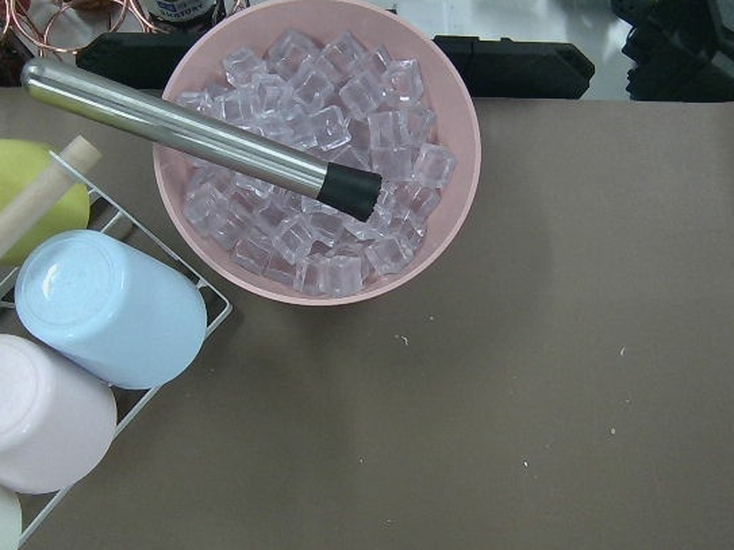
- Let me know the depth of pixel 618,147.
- 19.7 inches
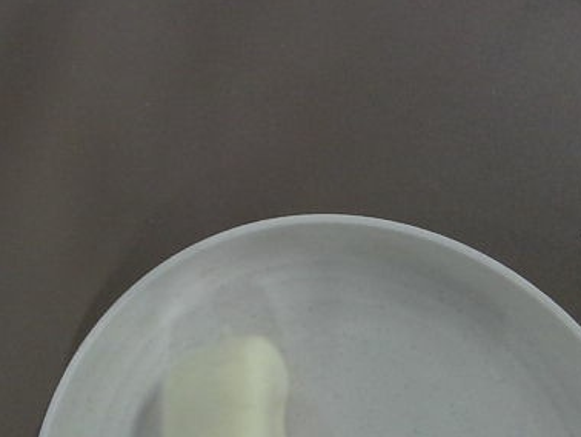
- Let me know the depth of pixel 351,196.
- 10.4 inches
